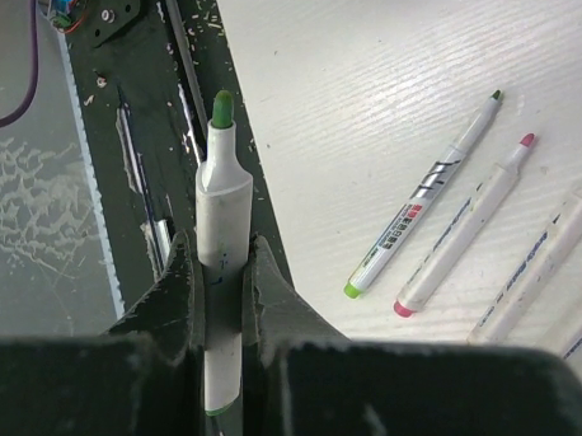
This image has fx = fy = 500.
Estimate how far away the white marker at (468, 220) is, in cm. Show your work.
Actual size: about 11.0 cm
Edges: (399, 313), (533, 135)
Apparent size = sqrt((533 - 399)^2 + (313 - 135)^2) = 223 px
Distance = focal length * actual size / apparent size = 500 * 11.0 / 223 = 24.7 cm
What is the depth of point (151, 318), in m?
0.085
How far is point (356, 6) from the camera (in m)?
0.284
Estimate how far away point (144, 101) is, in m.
0.388
